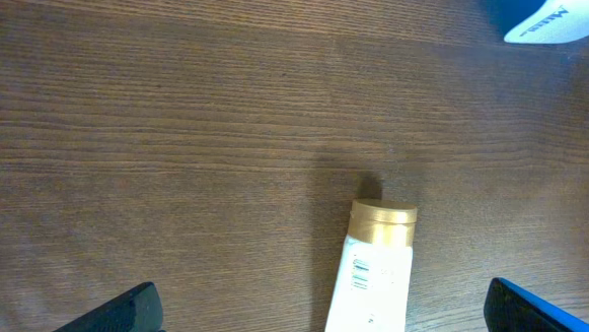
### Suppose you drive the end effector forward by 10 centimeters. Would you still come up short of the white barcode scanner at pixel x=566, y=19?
yes

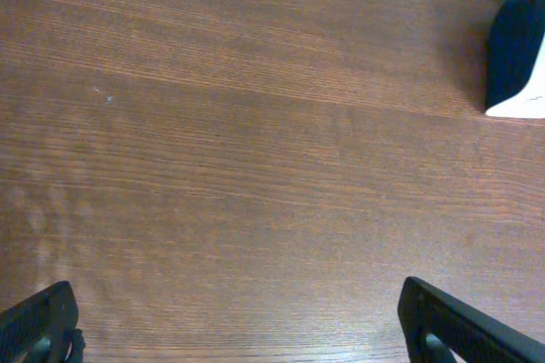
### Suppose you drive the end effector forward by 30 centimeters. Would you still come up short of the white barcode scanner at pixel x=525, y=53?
no

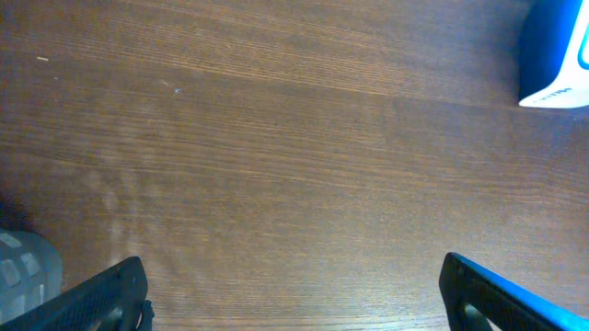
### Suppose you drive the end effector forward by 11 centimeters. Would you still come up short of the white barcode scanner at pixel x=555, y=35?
yes

